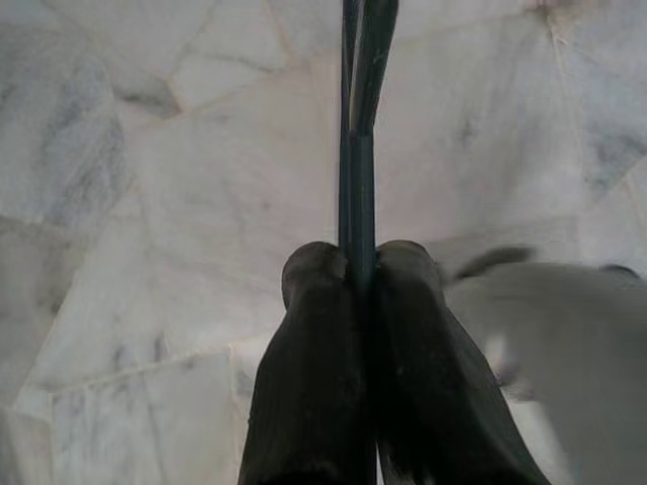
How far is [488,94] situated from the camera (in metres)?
0.601

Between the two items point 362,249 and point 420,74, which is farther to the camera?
point 420,74

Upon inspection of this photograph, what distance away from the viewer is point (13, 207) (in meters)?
0.693

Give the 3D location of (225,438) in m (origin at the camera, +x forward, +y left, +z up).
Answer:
(0.662, 0.165, -0.315)

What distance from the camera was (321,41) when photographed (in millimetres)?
621

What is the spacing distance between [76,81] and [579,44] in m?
0.798

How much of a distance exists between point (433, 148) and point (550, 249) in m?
0.230

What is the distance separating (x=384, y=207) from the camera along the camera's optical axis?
624mm

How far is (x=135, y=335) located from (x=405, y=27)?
0.658 meters

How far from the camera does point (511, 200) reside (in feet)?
1.978

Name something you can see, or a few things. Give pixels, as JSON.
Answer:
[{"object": "hanger", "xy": [356, 91]}]

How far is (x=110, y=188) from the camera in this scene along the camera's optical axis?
2.209ft

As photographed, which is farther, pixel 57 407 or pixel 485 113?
pixel 57 407

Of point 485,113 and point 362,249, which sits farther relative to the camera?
point 485,113

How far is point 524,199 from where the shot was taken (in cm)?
60.1

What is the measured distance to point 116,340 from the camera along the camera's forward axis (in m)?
0.680

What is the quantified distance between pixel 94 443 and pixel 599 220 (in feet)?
2.932

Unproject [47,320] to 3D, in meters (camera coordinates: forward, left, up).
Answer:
(0.692, 0.485, -0.128)
